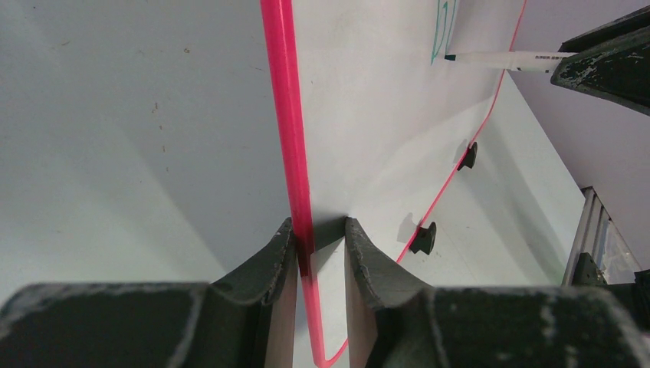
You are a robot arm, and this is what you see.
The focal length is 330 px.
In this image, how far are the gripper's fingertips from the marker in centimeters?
13.5 cm

